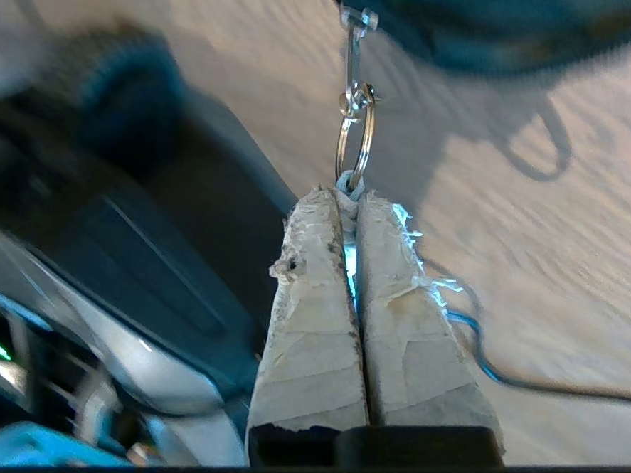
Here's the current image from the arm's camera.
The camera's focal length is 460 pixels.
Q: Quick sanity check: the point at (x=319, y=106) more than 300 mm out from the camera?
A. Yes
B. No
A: A
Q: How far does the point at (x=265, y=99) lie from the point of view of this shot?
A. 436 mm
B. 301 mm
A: A
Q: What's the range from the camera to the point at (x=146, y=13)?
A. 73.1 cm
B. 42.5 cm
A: B
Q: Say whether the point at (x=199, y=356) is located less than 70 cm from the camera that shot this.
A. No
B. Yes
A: B
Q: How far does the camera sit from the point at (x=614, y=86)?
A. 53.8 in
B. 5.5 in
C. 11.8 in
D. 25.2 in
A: C
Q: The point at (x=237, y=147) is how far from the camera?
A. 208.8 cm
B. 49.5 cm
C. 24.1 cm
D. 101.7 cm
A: B
